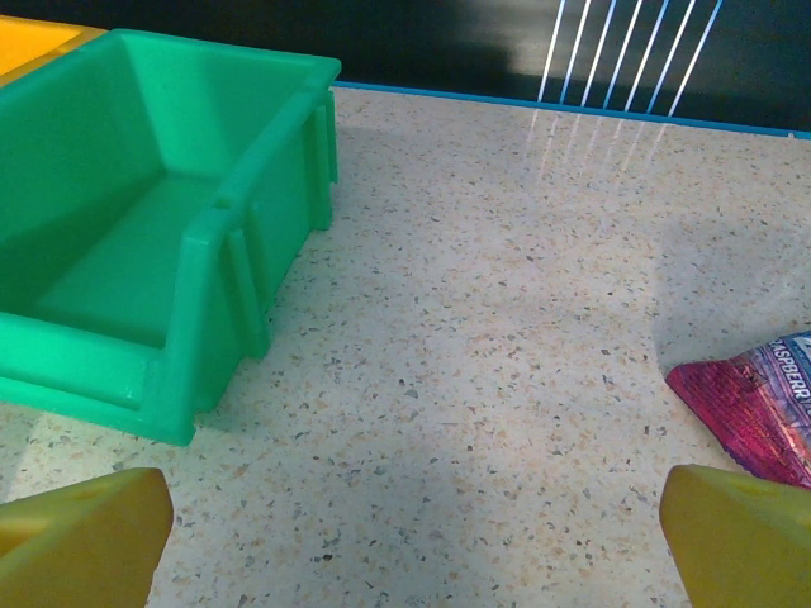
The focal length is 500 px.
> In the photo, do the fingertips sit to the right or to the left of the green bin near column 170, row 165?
right
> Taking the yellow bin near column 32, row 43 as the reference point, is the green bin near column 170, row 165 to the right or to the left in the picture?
right
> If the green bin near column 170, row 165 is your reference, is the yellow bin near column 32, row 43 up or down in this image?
up
